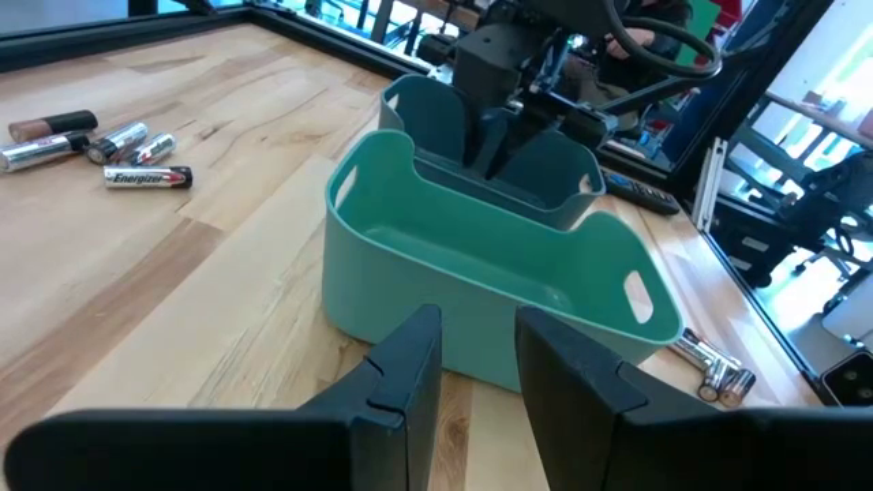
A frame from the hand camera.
[request] Where's the silvery battery located at column 119, row 142 relative to the claw, left or right?
[reply] Left
[request] Tell me the sideways distance I'd have to cover to line up with the dark cylindrical battery located at column 173, row 177.
[reply] Left 19.4 centimeters
[request] Along the gripper's pointing direction, how far is the fingertip plane from the silvery battery located at column 119, row 142?
[reply] About 22.2 centimeters
[request] How much should the hand move up or down, in its own frame, to line up with the silvery battery located at column 119, row 142?
[reply] Up 2.3 centimeters
